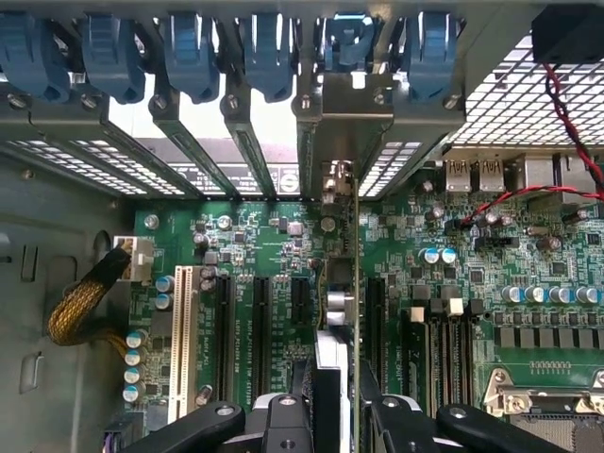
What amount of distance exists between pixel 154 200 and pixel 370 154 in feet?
0.449

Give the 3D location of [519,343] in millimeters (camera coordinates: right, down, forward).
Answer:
(117, 61, 198)

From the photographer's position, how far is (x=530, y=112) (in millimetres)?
141

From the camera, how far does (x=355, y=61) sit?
98mm

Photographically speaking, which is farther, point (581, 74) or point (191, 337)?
point (191, 337)

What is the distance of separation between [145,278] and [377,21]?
0.171m

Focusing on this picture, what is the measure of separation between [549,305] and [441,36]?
17.9 cm

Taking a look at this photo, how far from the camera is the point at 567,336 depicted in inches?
7.75

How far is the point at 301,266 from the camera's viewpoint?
208 millimetres

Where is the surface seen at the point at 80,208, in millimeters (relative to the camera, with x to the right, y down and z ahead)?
(-104, -11, 174)

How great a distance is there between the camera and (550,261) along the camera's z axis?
0.207 m

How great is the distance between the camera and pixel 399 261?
20.8cm

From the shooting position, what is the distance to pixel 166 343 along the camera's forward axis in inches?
8.00

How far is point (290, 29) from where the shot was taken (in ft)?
0.295

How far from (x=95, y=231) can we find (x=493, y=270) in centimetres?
21.3

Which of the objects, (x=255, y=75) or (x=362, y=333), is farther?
(x=362, y=333)

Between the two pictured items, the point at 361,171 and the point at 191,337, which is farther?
the point at 191,337

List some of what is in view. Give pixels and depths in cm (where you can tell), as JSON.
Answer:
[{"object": "motherboard", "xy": [275, 255], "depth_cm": 20.9}, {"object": "gpu", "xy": [332, 284]}]
